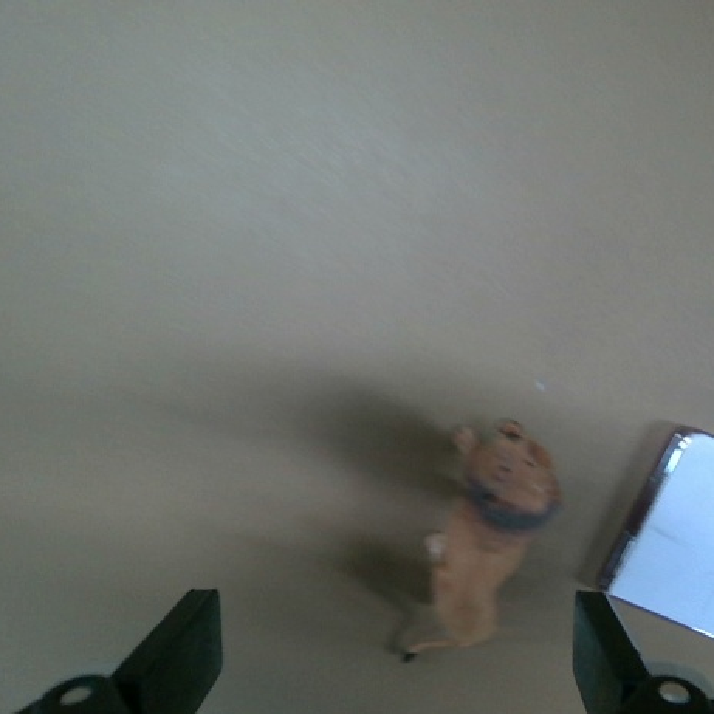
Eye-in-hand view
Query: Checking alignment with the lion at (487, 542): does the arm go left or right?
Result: right
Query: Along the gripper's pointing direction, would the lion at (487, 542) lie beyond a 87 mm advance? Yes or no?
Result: no
